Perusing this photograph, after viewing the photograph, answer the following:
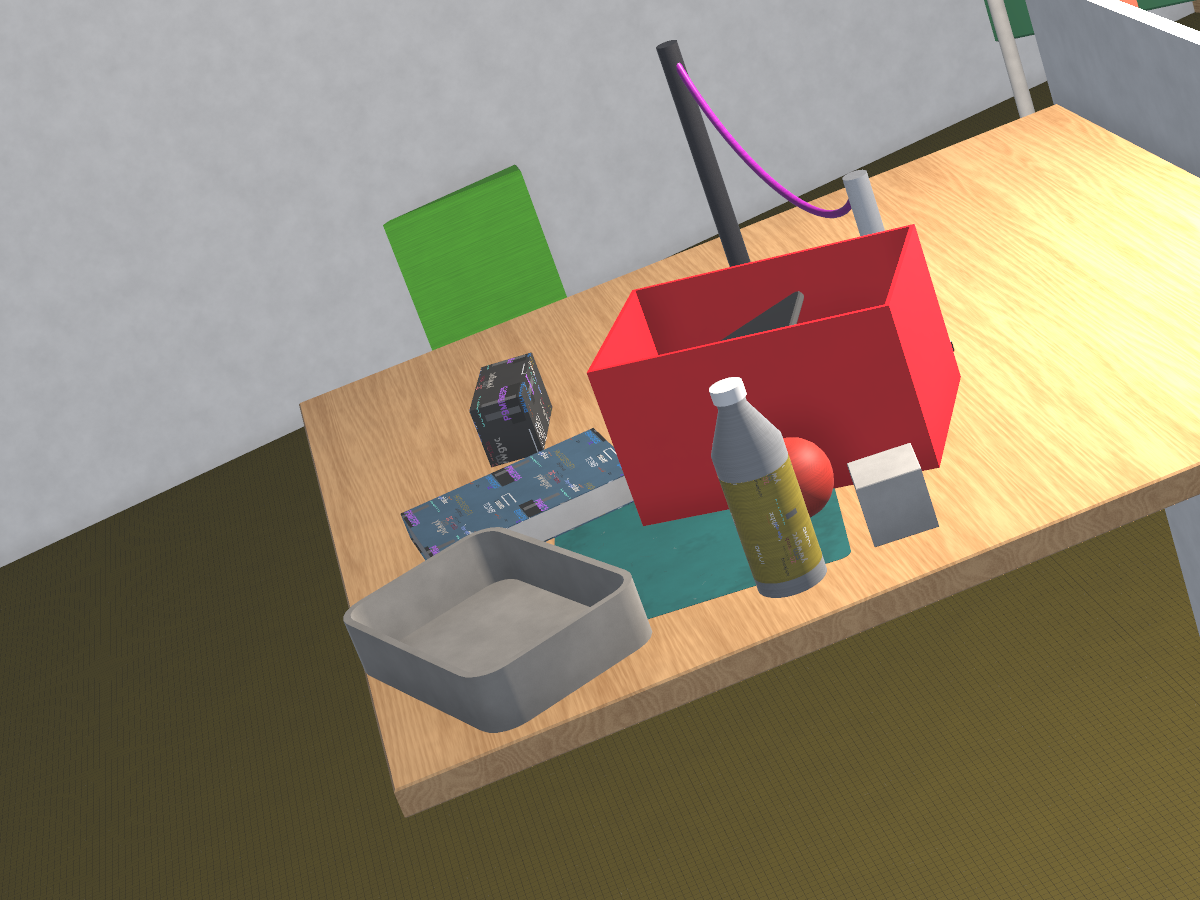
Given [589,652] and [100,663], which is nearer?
[589,652]

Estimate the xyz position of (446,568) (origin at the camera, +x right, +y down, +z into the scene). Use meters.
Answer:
(-0.148, 0.114, 2.313)

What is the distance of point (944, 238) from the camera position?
9.164 ft

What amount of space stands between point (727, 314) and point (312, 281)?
315.3 cm

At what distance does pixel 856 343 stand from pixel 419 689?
0.51 metres

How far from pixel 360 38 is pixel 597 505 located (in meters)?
3.18

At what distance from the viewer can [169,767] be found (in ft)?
13.76

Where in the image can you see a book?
(527, 496)

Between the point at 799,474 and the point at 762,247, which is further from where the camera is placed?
the point at 762,247

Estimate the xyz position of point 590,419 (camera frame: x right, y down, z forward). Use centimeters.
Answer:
(-1.0, -3.4, 265.3)

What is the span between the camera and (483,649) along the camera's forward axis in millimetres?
2218

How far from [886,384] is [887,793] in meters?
1.27

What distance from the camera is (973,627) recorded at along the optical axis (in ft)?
12.13

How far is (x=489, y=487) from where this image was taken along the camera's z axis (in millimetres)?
2489

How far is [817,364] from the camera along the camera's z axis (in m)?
2.23

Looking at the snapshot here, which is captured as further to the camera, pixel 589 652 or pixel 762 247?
pixel 762 247

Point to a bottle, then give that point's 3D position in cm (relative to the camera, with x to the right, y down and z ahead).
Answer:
(763, 496), at (14.1, 4.0, 207.8)

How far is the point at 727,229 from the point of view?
2683 millimetres

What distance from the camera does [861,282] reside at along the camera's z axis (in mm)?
2394
